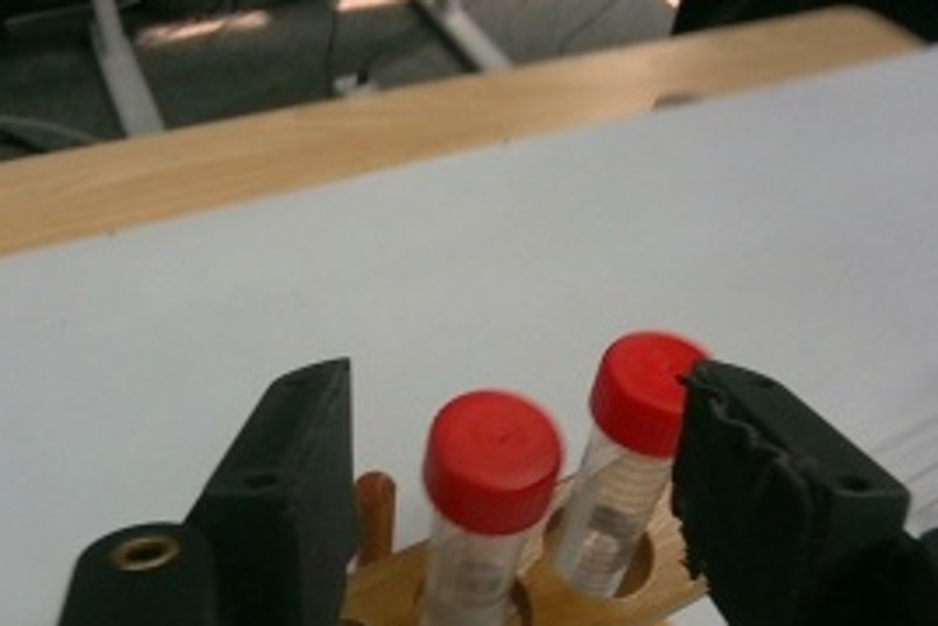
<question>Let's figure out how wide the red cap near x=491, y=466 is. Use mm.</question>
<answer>Probably around 20 millimetres.</answer>
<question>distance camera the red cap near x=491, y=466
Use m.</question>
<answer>0.111 metres or so.</answer>
